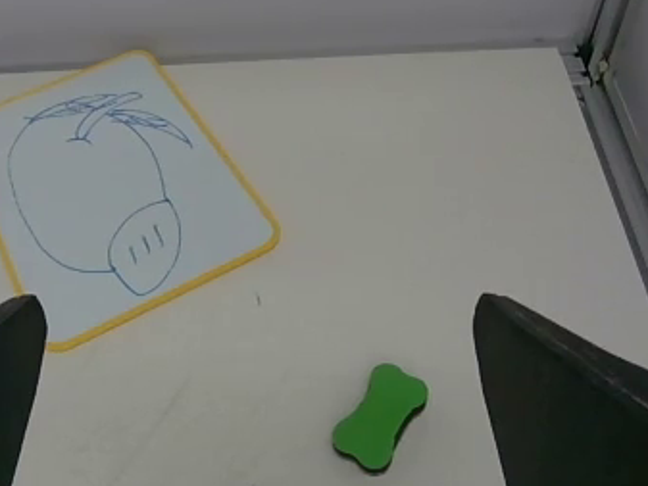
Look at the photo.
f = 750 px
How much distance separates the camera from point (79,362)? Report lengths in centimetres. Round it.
54 cm

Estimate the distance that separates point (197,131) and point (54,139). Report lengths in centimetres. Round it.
14 cm

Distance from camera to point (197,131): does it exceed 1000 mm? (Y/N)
N

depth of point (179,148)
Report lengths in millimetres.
674 mm

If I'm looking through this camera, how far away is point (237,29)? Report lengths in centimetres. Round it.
76 cm

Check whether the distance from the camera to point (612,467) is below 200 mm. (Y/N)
Y

